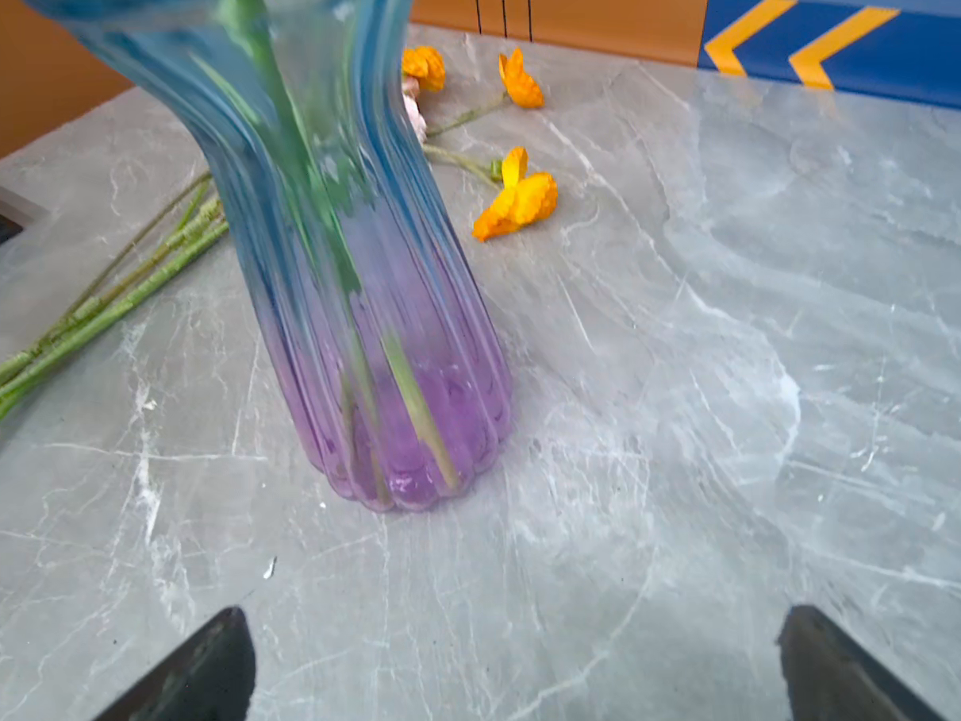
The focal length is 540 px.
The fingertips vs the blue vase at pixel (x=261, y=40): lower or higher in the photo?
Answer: lower
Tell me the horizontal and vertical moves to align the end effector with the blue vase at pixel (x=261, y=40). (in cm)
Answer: 5.2 centimetres to the left and 8.7 centimetres up
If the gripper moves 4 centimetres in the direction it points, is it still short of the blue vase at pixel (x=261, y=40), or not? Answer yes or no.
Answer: yes
